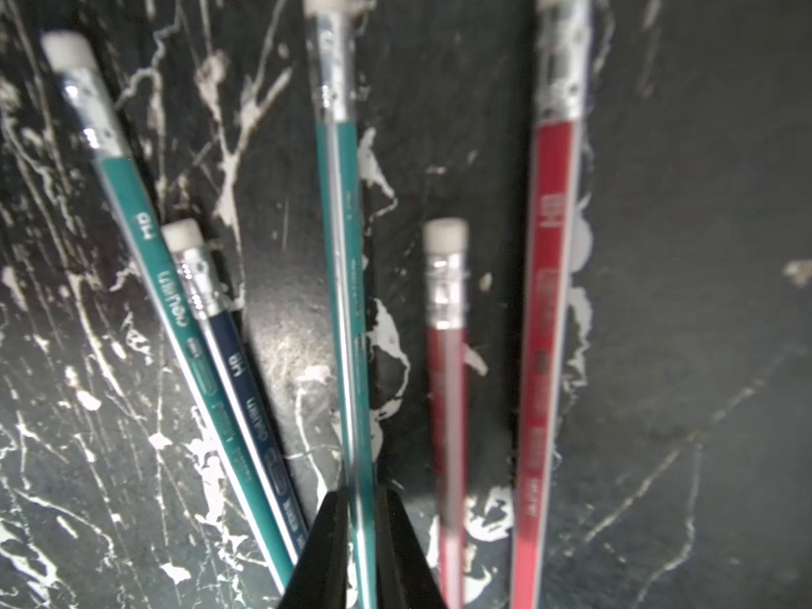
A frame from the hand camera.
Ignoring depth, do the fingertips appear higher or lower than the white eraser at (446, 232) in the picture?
lower
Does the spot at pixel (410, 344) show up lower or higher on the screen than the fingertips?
higher
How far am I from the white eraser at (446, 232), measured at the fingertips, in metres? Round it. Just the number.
0.07
